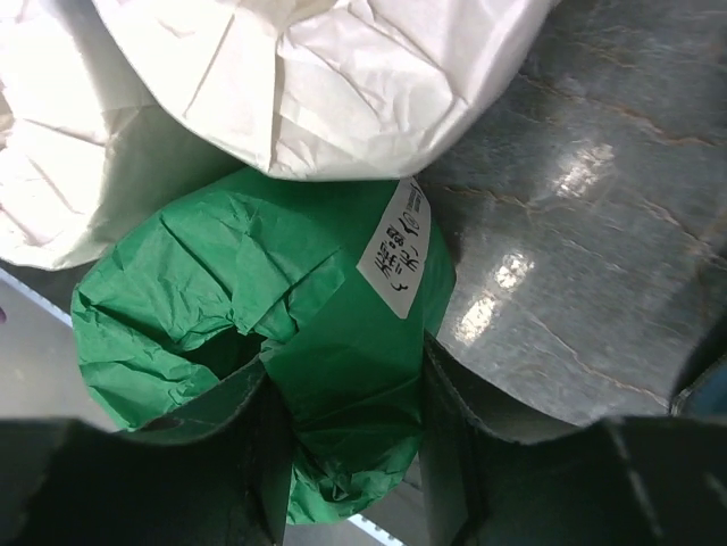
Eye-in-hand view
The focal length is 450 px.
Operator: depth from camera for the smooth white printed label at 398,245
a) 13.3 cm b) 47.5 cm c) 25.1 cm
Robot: a) 13.3 cm
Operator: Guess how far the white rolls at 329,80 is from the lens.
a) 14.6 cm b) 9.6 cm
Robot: b) 9.6 cm
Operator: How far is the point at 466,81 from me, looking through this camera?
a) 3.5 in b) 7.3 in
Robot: a) 3.5 in
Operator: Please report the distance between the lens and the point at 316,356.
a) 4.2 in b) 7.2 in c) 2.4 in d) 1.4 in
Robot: a) 4.2 in
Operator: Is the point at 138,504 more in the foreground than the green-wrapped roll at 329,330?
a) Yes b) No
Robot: a) Yes
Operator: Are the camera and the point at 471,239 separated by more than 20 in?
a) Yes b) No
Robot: b) No
